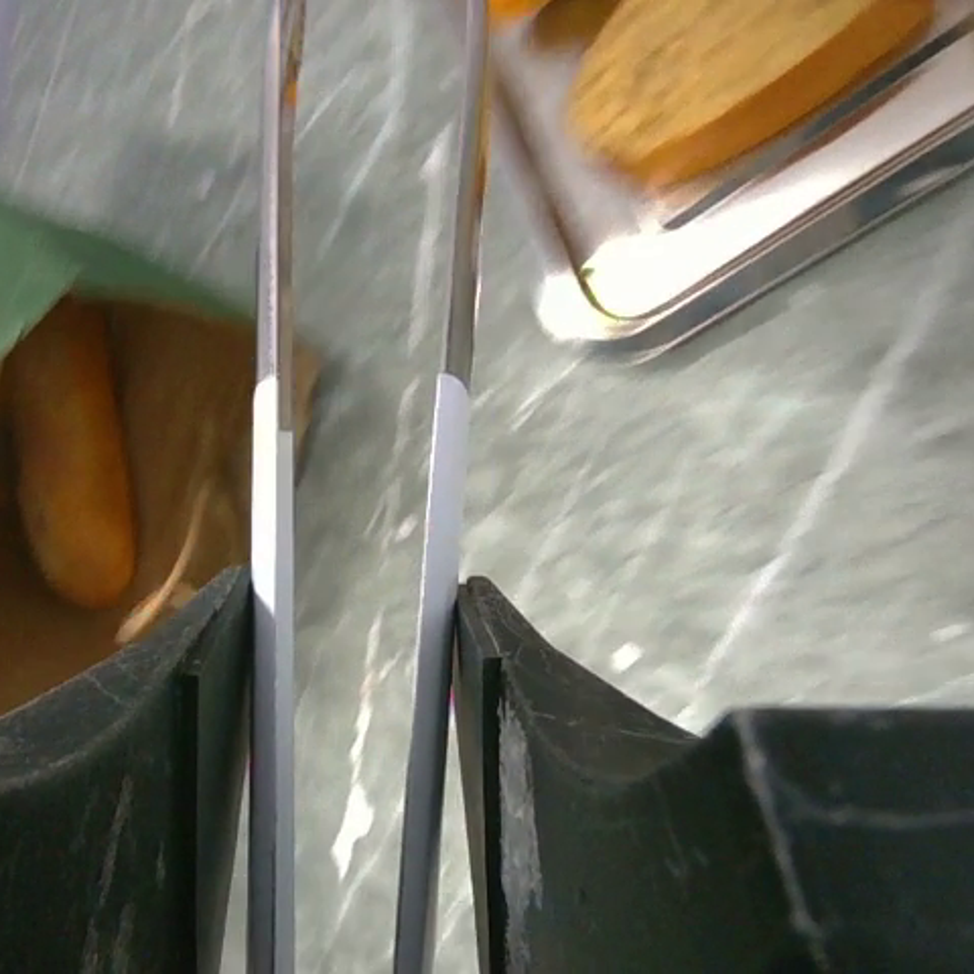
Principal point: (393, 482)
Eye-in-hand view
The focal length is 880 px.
> With axes x right, y forward, z up, give the vector in metres that goes from the camera to the orange loaf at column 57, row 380.
[-0.197, 0.516, 0.060]
> In the camera's frame, with x right, y forward, z up, what is the (x, y, z) position of the slice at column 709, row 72 in metres?
[0.100, 0.278, 0.130]
